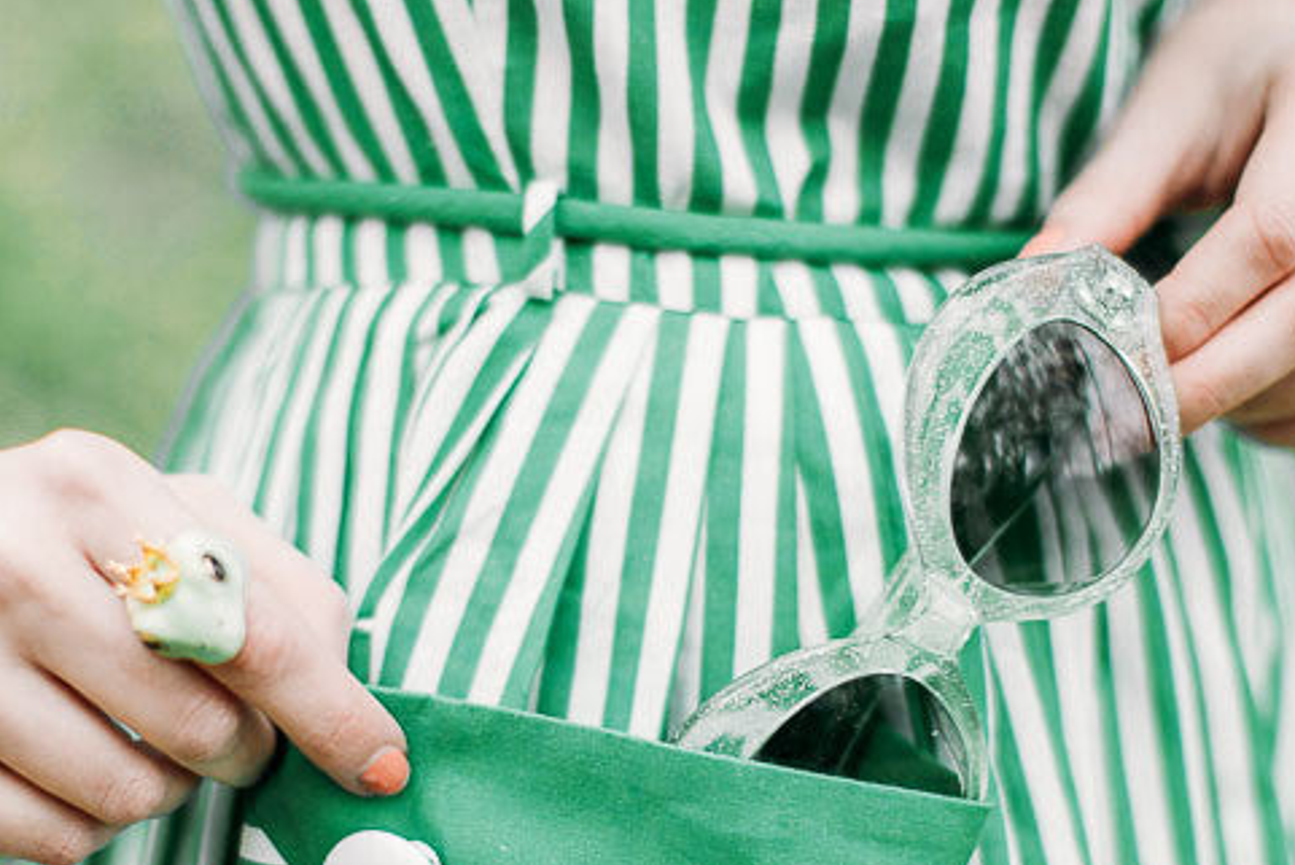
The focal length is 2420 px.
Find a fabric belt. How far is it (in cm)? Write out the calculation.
Position in the image: (623, 222)
Opposite edges: (235, 184), (1016, 254)
Size in pixels = √((1016 − 235)² + (254 − 184)²) = 784 px
Physical size ≈ 16.2 cm
Depth = focal length × physical size ÷ size in pixels = 2420 × 16.2 ÷ 784 = 50.0 cm
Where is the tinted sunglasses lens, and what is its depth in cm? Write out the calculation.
Position in the image: (1054, 464)
Opposite edges: (1027, 594), (1080, 327)
Size in pixels = √((1080 − 1027)² + (594 − 327)²) = 272 px
Physical size ≈ 5.4 cm
Depth = focal length × physical size ÷ size in pixels = 2420 × 5.4 ÷ 272 = 48.0 cm
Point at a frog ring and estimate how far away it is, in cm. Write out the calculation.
Position in the image: (187, 596)
Opposite edges: (138, 551), (240, 645)
Size in pixels = √((240 − 138)² + (645 − 551)²) = 139 px
Physical size ≈ 2.4 cm
Depth = focal length × physical size ÷ size in pixels = 2420 × 2.4 ÷ 139 = 41.8 cm
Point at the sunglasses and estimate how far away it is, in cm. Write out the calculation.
Position in the image: (986, 518)
Opposite edges: (819, 766), (1142, 281)
Size in pixels = √((1142 − 819)² + (766 − 281)²) = 583 px
Physical size ≈ 11.2 cm
Depth = focal length × physical size ÷ size in pixels = 2420 × 11.2 ÷ 583 = 46.5 cm
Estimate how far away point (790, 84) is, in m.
0.492
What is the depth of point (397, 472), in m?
0.499
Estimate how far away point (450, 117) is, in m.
0.496
